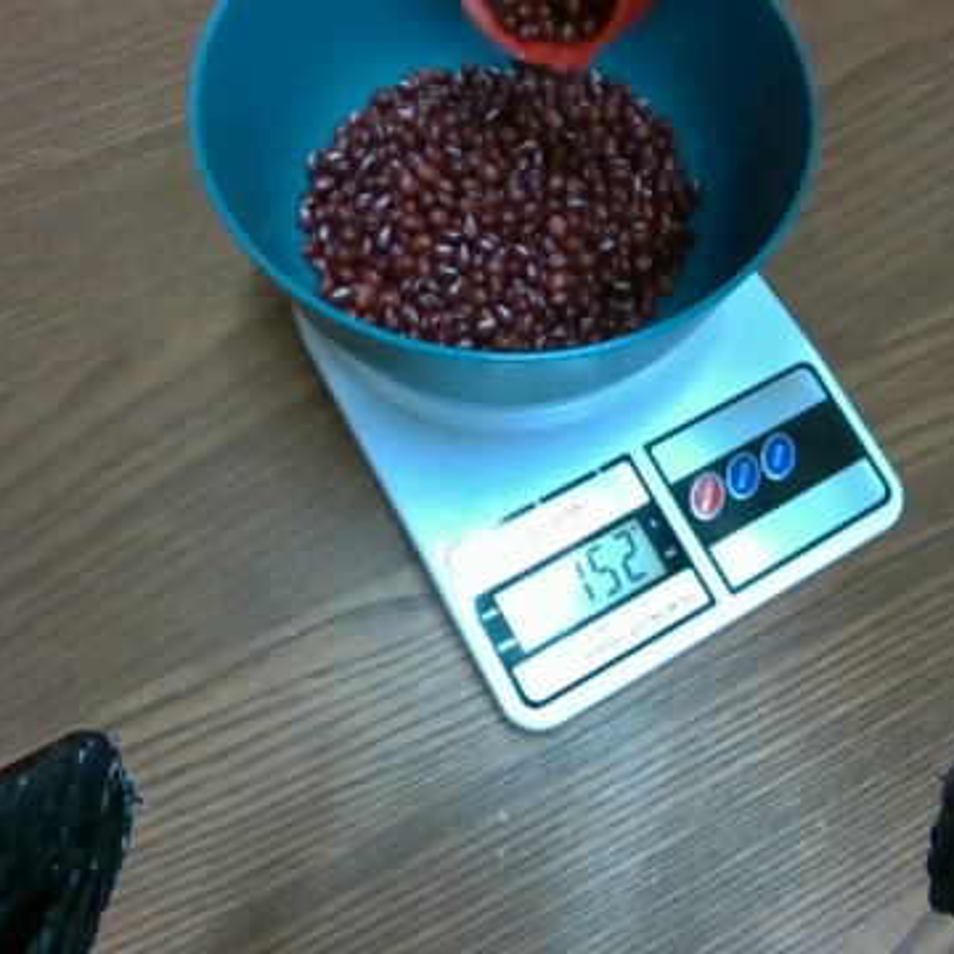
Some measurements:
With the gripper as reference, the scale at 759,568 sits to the right.
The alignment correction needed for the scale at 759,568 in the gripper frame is 7cm right and 7cm down.
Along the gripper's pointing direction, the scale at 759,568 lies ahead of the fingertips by 16cm.
